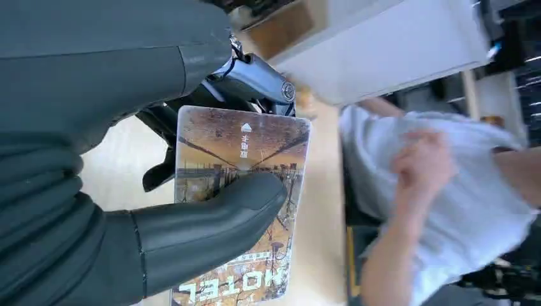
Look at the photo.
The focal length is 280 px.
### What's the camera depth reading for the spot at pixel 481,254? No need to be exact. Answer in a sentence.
The distance from the camera to the spot at pixel 481,254 is 0.52m.

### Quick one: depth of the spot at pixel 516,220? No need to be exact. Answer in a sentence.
The z-distance from the camera to the spot at pixel 516,220 is 0.52m.

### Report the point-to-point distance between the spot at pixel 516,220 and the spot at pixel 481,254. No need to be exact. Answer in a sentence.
A straight line from the spot at pixel 516,220 to the spot at pixel 481,254 would be 0.09m long.

